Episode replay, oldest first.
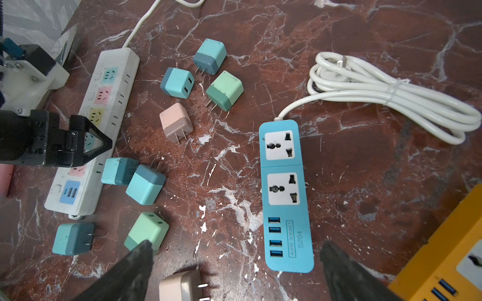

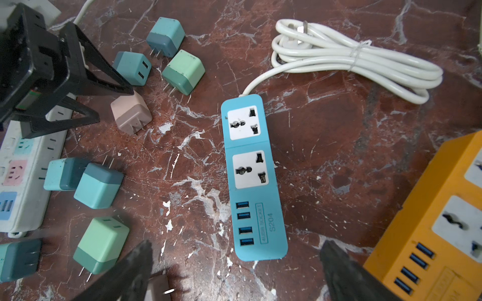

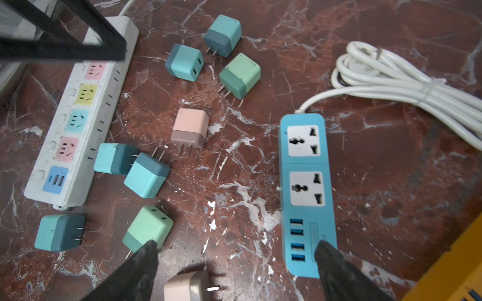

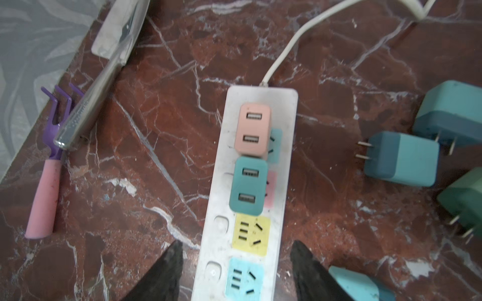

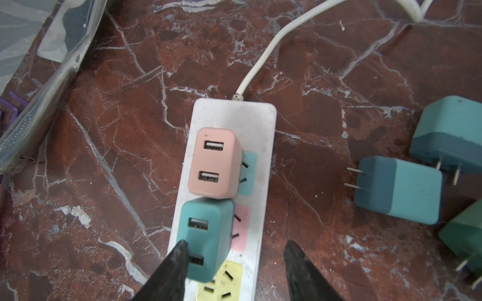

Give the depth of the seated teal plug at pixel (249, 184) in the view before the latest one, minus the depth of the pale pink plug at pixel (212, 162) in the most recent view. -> 0.027 metres
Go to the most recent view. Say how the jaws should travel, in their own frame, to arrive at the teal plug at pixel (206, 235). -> left by 0.017 metres / up by 0.004 metres / forward by 0.005 metres
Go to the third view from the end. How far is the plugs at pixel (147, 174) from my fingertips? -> about 0.172 metres
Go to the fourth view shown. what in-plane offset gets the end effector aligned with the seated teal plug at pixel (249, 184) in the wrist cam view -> right by 0.010 metres / up by 0.009 metres
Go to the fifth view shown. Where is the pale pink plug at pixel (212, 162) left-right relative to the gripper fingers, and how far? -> left by 0.014 metres
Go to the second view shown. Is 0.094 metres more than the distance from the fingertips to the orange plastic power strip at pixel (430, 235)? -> no
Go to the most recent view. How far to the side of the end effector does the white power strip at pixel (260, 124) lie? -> right by 0.021 metres
